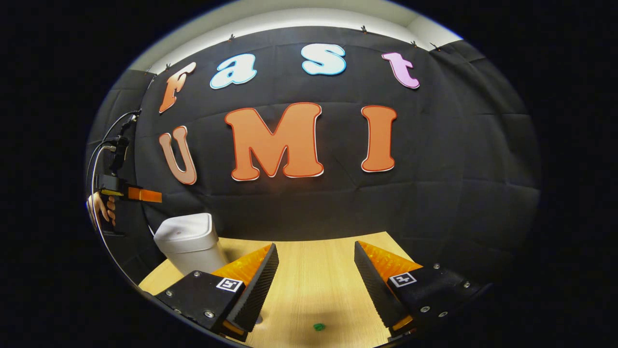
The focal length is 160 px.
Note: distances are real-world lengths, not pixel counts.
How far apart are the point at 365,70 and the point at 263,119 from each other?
51.3 centimetres

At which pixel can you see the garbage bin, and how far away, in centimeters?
(187, 240), 26.7 centimeters

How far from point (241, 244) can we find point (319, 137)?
2.212 feet

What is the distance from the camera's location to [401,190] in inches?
24.98

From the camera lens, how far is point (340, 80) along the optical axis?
498mm

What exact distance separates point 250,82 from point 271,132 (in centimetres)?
27.2

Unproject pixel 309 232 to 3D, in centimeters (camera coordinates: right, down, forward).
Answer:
(-0.2, 28.4, 66.7)

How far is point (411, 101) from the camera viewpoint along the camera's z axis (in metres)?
0.528

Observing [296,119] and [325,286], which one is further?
[296,119]

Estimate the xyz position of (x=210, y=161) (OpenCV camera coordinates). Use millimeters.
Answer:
(-418, -80, 549)

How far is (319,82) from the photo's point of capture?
0.497m

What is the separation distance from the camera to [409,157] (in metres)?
0.596

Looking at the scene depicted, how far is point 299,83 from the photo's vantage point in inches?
19.45

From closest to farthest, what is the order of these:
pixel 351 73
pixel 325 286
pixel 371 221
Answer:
pixel 325 286, pixel 351 73, pixel 371 221

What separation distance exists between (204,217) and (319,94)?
0.657m

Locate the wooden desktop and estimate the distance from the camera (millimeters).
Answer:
(314, 284), 410 millimeters

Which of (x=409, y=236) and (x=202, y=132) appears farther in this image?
(x=409, y=236)

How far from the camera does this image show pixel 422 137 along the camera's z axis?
1.882 feet

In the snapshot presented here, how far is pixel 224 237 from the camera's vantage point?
2.180 feet
